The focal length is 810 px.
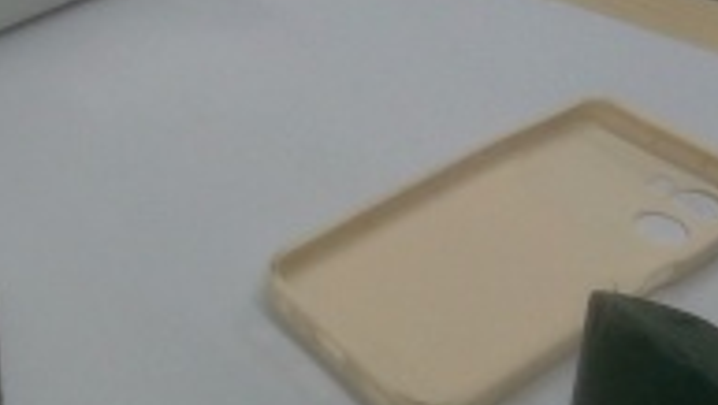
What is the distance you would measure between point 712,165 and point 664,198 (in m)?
0.024

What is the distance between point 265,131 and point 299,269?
0.278 feet

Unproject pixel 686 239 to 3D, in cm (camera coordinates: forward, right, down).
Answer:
(29.6, 10.8, 1.4)

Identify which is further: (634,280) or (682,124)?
(682,124)

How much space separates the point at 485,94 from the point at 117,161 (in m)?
0.158

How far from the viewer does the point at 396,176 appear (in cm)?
31.7

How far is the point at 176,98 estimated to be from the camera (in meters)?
0.352

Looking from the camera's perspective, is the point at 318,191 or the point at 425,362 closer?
the point at 425,362

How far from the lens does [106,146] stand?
1.057 feet

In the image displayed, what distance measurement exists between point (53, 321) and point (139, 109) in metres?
0.125

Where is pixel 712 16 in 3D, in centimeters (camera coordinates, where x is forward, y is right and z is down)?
(47.2, 18.0, -9.5)

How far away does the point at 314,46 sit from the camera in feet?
1.288

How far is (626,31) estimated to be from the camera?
1.356ft

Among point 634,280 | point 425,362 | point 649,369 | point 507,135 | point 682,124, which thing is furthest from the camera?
point 682,124

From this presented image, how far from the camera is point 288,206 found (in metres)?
0.299

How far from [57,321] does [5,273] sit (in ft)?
0.106

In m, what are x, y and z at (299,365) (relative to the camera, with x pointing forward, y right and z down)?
(0.241, -0.018, 0.049)

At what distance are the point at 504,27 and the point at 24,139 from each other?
0.230 metres

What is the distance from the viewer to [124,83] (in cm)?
36.1

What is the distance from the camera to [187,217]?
0.291m

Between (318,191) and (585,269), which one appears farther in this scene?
(318,191)

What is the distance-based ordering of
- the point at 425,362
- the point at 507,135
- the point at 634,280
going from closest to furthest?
the point at 425,362, the point at 634,280, the point at 507,135

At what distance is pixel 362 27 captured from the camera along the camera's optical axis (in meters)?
0.409
